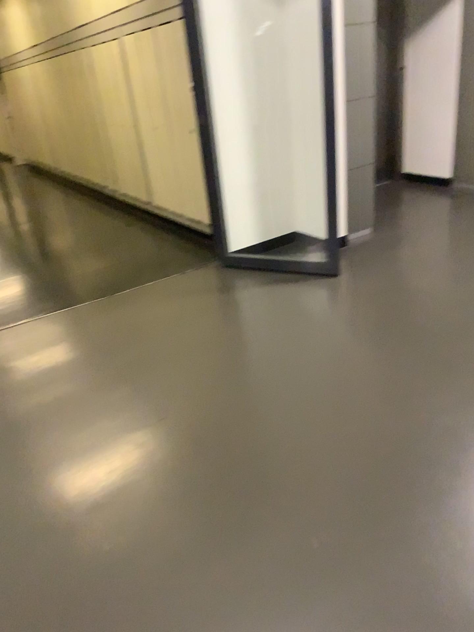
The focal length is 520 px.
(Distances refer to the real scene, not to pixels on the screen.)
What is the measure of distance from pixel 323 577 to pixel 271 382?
111 cm

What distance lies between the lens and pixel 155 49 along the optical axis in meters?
4.28

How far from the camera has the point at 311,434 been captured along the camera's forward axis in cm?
220

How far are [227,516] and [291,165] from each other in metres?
2.95

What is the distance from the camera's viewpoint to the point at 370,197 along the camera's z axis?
4.21m

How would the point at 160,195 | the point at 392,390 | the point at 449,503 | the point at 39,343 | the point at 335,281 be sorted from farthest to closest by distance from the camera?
1. the point at 160,195
2. the point at 335,281
3. the point at 39,343
4. the point at 392,390
5. the point at 449,503

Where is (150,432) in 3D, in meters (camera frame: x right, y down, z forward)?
(-0.38, 0.55, 2.33)

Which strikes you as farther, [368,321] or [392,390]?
[368,321]

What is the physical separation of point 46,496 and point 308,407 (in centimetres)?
115

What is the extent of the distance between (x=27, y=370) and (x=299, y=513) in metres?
1.85

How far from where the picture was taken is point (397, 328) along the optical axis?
2891mm

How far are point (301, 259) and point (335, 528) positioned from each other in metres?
2.57

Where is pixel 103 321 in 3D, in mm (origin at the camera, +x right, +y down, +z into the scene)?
(-875, 78, 3457)

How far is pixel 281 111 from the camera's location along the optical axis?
13.0 ft

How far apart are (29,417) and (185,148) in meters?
2.65

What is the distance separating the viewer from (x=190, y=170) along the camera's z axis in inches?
172

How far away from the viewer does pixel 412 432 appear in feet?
6.99

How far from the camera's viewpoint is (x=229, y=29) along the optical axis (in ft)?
12.1

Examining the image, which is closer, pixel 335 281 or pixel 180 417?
pixel 180 417

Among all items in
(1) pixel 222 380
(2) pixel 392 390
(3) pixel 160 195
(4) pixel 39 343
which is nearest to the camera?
(2) pixel 392 390

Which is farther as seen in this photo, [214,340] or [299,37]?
[299,37]

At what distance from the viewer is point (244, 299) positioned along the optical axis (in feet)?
11.5

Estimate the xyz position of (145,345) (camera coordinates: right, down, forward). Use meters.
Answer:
(-0.53, 0.22, 3.08)
